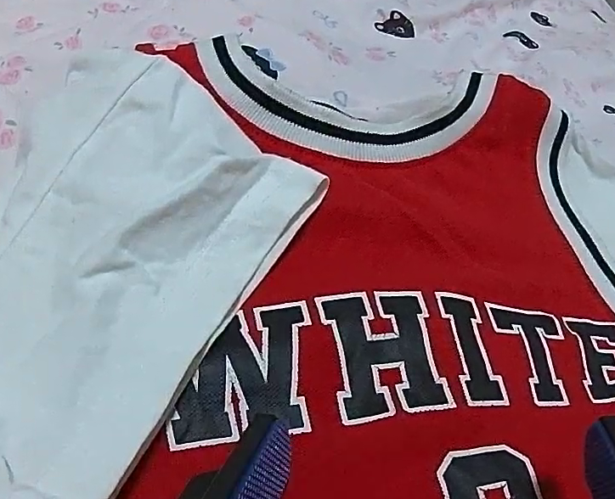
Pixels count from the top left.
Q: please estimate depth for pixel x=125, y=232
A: ~5.3 inches.
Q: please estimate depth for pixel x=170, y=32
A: ~10.2 inches.
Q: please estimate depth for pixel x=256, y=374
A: ~5.2 inches.
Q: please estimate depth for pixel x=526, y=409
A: ~5.5 inches.
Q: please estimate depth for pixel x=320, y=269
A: ~6.3 inches.
